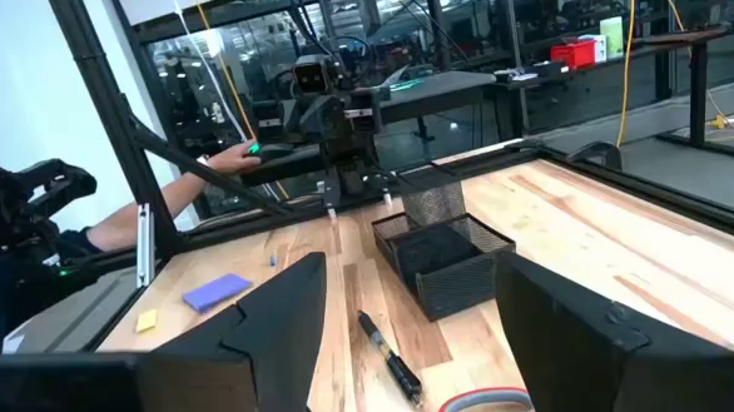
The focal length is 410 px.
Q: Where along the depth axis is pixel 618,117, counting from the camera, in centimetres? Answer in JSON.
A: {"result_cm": 361}
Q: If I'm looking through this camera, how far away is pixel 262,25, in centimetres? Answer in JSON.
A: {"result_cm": 323}
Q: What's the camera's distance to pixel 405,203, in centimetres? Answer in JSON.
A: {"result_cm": 55}
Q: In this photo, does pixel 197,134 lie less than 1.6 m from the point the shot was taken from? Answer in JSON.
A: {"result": false}
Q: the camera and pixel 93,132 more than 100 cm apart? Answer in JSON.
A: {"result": true}
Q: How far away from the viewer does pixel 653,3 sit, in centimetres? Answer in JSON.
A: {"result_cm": 330}
